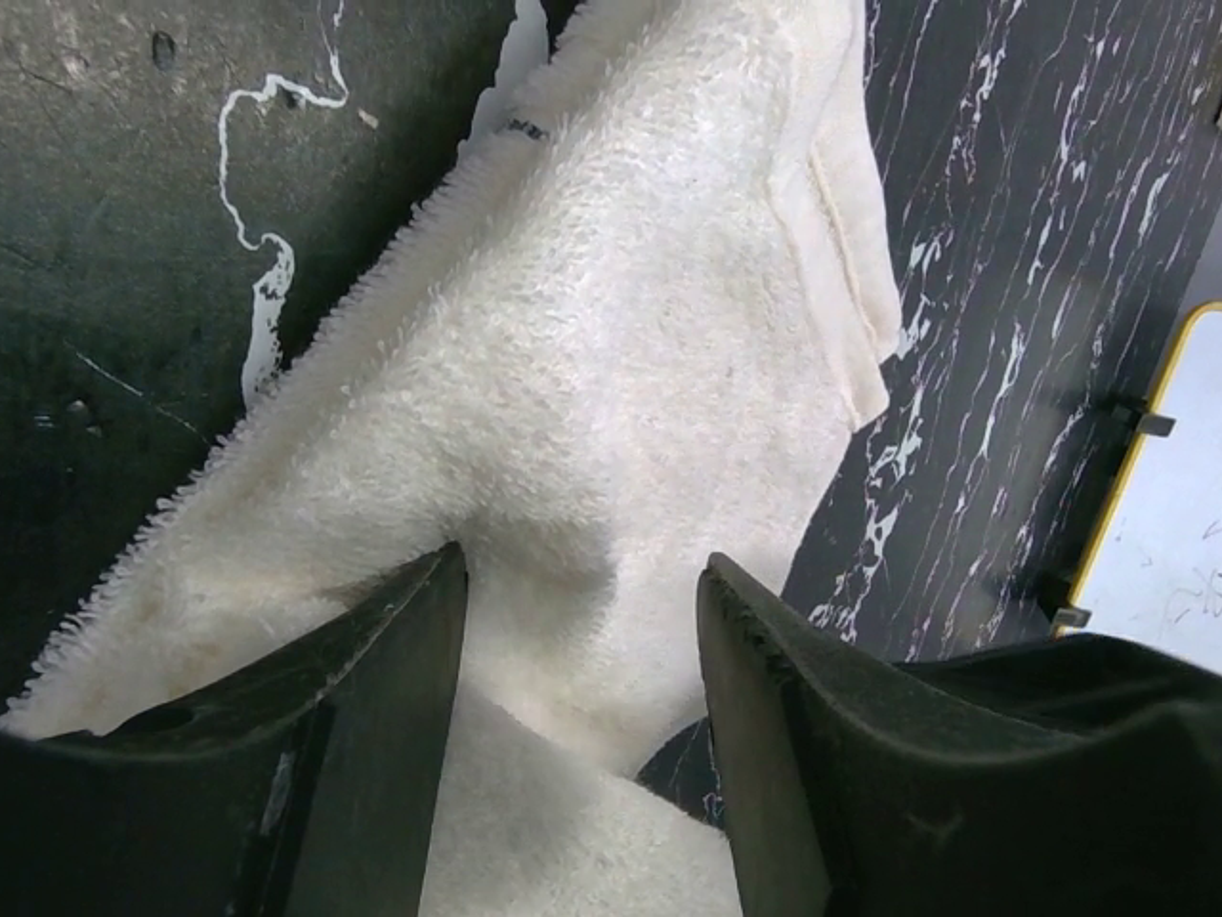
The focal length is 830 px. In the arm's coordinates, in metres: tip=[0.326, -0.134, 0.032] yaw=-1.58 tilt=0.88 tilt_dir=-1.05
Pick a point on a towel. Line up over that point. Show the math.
Towel: pixel (579, 392)
Spot straight below the gripper: (561, 563)
Error right in the image ≈ 0.002 m
Error up in the image ≈ 0.034 m
Image right, in the arm's axes = (cos(yaw), sin(yaw)) = (cos(-1.58), sin(-1.58)) = (-0.009, -1.000)
Image up, in the arm's axes = (-sin(yaw), cos(yaw)) = (1.000, -0.009)
Move = error right × image right + error up × image up = 0.002 × (-0.009, -1.000) + 0.034 × (1.000, -0.009) = (0.034, -0.002) m
Target = tip + move = (0.326, -0.134) + (0.034, -0.002) = (0.360, -0.136) m
Length of the move = √(0.034² + (-0.002)²) = 0.034 m
Lined up already (within 0.02 m)? 0.034 ≥ 0.02, so no
